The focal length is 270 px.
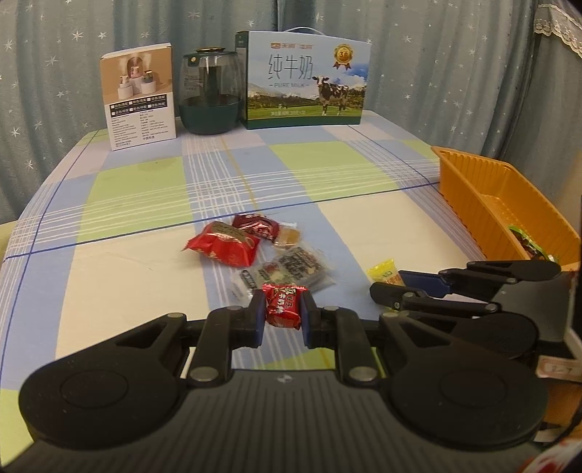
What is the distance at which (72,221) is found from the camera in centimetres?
27.0

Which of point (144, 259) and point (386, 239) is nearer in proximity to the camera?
point (144, 259)

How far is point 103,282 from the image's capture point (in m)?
0.214

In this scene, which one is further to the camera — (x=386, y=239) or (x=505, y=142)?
(x=505, y=142)

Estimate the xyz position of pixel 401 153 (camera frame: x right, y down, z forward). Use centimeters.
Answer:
(22.7, -14.8, 47.8)

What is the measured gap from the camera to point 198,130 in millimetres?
470

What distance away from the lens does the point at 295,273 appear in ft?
0.717

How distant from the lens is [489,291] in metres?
0.147

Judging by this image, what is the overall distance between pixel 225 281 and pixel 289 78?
422 millimetres

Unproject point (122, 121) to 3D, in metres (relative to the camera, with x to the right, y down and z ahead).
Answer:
(-0.293, -0.197, 0.402)

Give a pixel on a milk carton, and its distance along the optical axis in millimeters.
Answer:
(304, 94), 504 millimeters

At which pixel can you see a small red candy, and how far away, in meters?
(284, 305), 0.135 meters

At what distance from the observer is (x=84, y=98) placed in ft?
1.644

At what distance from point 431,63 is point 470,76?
22.3 centimetres

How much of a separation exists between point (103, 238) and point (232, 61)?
14.61 inches

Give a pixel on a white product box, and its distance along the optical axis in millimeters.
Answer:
[140,96], 391 millimeters

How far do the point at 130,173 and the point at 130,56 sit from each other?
0.700ft

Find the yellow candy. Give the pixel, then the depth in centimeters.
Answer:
(382, 271), 21.7 centimeters

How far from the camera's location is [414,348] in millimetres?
66

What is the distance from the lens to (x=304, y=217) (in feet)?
1.017

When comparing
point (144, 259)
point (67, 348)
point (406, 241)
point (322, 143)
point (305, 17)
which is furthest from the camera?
point (305, 17)

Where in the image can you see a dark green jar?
[211, 96]
